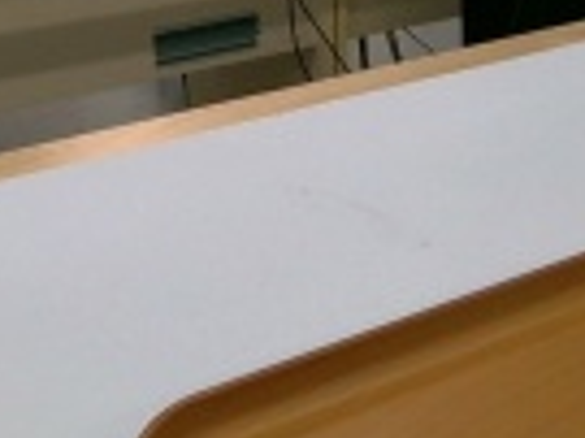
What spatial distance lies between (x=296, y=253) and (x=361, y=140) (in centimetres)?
13.1

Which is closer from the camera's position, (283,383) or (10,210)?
(283,383)

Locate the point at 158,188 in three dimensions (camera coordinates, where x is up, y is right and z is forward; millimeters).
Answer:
(14, -63, 435)

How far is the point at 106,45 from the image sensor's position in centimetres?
152.6

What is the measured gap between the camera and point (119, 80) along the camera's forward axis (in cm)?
156.7

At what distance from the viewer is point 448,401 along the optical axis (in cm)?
28.3

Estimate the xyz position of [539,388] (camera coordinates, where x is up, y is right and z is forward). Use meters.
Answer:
(-0.048, 0.069, 0.288)

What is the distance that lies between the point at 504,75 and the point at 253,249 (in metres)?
0.266

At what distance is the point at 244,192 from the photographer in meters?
0.430

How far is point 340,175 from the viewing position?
0.446m

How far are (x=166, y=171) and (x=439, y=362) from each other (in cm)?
19.9

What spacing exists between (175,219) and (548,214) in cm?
15.2

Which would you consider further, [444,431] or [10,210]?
[10,210]

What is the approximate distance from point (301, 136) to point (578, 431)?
0.846 feet

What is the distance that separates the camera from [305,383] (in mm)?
281

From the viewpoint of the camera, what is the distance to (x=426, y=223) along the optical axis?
1.308 ft

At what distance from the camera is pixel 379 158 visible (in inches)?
18.27

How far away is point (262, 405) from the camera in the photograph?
0.273m

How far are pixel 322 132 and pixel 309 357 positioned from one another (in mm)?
234

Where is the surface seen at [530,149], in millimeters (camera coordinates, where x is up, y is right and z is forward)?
(34, 110, 472)
